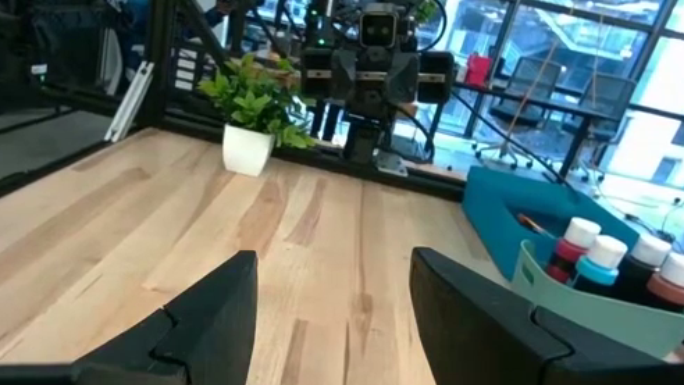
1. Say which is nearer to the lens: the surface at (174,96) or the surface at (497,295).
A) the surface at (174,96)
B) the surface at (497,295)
B
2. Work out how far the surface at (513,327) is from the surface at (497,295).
0.5 in
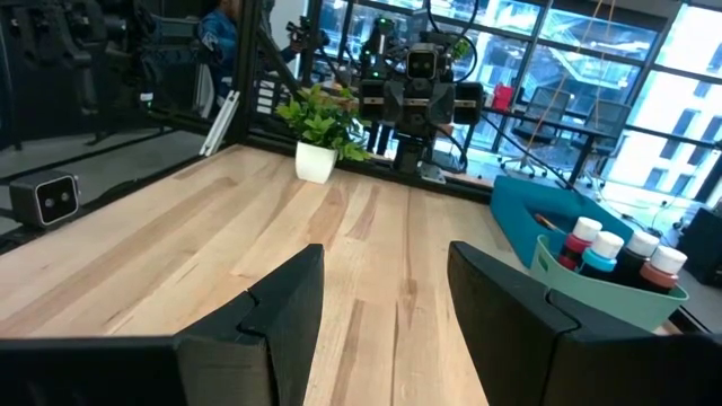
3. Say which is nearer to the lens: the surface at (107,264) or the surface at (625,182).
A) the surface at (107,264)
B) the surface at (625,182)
A
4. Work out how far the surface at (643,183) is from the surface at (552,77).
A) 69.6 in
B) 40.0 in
A
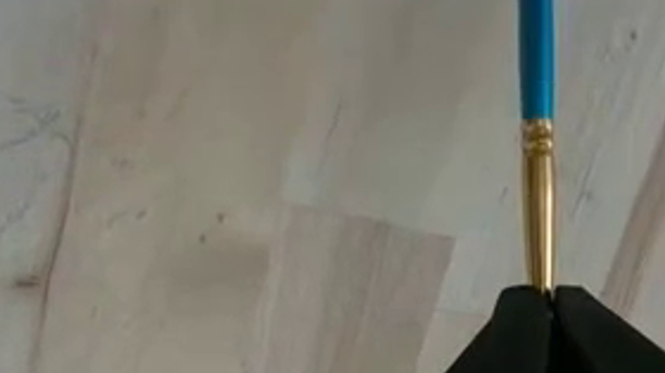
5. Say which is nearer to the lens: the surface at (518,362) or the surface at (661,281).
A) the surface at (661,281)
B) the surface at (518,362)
B
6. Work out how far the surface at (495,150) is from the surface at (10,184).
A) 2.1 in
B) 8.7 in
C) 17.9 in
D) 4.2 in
D
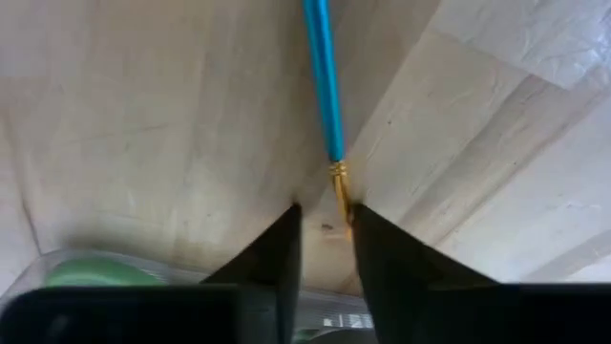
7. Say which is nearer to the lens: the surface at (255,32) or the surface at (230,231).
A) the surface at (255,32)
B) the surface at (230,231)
A
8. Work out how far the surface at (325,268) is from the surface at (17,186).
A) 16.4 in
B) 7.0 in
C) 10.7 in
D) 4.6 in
D
